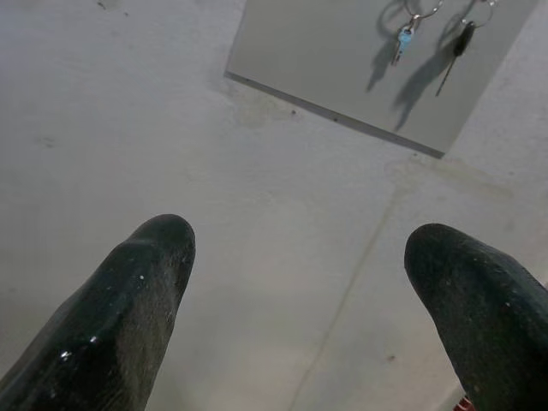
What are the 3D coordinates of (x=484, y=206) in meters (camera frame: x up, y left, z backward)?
(-0.004, -0.294, -0.496)

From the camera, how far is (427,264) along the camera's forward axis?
0.091 metres

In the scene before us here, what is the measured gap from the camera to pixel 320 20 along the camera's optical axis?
387 mm

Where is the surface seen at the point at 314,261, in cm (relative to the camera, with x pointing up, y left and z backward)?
(-8.9, -5.4, -53.8)

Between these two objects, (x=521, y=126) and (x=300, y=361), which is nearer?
(x=521, y=126)

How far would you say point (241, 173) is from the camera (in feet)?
1.549

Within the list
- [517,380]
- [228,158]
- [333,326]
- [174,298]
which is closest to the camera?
[517,380]

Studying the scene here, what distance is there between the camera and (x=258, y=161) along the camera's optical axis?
1.523 ft

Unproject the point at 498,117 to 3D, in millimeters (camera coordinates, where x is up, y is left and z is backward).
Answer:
(110, -279, -439)

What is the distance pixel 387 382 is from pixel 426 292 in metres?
0.679

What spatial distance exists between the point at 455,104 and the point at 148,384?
460 mm

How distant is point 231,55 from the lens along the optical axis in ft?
1.330

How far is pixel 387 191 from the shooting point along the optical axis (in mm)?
484

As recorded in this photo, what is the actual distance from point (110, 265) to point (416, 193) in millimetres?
473

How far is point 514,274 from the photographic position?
2.77 inches

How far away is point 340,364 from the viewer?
25.31 inches

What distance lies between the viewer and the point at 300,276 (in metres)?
0.550

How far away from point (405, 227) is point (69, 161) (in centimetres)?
48.1

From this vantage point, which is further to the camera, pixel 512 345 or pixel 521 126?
pixel 521 126

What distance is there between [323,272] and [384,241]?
10.5 cm

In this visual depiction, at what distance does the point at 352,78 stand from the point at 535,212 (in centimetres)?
34.1

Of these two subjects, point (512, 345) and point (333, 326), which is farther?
point (333, 326)

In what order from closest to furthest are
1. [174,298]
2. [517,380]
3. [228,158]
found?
[517,380]
[174,298]
[228,158]
